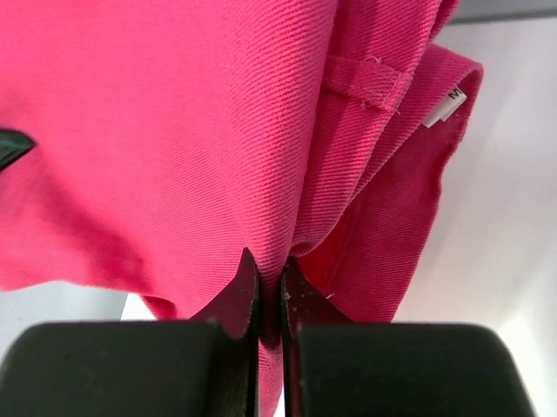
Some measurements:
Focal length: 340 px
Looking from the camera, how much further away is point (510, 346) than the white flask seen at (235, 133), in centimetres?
I can't find the white flask in this picture.
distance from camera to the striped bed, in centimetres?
I can't see the striped bed here.
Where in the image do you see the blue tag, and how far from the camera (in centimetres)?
There isn't a blue tag in this view.
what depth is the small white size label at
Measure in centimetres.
Seen from the camera, the small white size label lies at a depth of 13.0cm.
